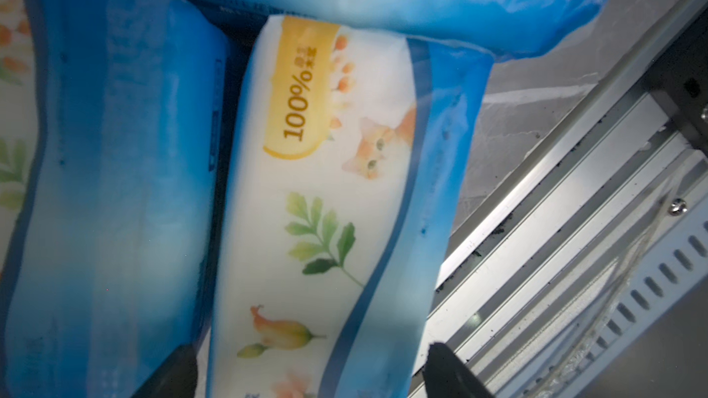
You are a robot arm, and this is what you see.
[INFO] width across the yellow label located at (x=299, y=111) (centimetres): 1.5
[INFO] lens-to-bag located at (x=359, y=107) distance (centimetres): 8.6
